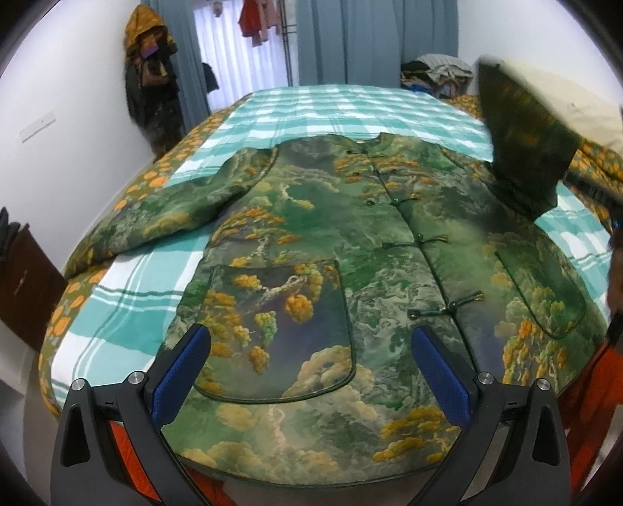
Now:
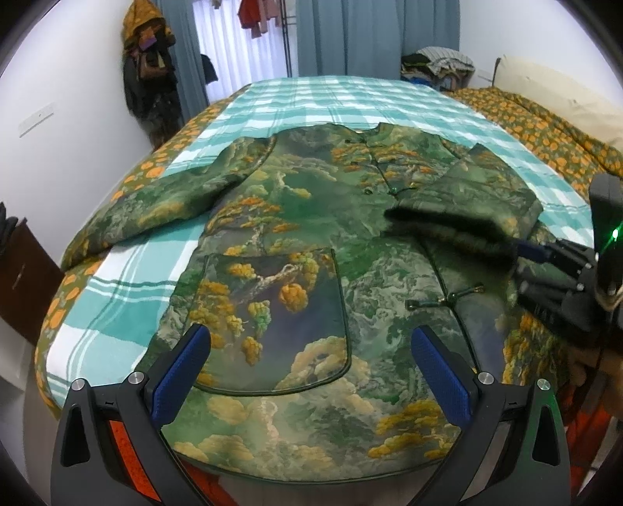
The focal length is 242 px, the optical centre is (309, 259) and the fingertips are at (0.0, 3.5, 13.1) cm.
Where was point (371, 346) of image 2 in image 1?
[375, 355]
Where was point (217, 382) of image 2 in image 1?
[225, 390]
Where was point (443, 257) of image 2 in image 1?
[444, 266]
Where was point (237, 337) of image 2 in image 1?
[244, 347]
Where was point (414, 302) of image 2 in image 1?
[416, 312]
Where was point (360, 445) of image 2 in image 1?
[365, 449]
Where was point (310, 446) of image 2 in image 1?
[317, 451]
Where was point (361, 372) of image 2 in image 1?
[365, 380]
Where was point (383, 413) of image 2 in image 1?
[387, 418]
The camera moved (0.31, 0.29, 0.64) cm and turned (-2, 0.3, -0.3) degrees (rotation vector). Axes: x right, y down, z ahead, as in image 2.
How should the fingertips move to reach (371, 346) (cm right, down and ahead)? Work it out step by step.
Match in image 1: (375, 355)
Lens distortion: small
Without the rotation = (375, 355) rotated by (2, -0.3, 0.3) degrees = (372, 346)
Shift in x = 372 - 371 = 1 px, too small to triangulate
Estimated depth: about 17.1 cm
Right of the camera: about 4.7 cm
Down from the camera: about 6.7 cm
Offset = (right, down, depth) - fingertips = (4.7, 6.7, 17.1) - (0.0, 3.5, 13.1) = (4.7, 3.2, 4.0) cm
Between the fingers? no
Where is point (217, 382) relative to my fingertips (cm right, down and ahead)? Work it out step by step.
Match in image 1: (225, 390)
Lens distortion: too large to triangulate
Estimated depth: about 15.7 cm
Right of the camera: about -7.0 cm
Down from the camera: about 9.3 cm
Offset = (right, down, depth) - fingertips = (-7.0, 9.3, 15.7) - (0.0, 3.5, 13.1) = (-7.0, 5.8, 2.6) cm
Between the fingers? no
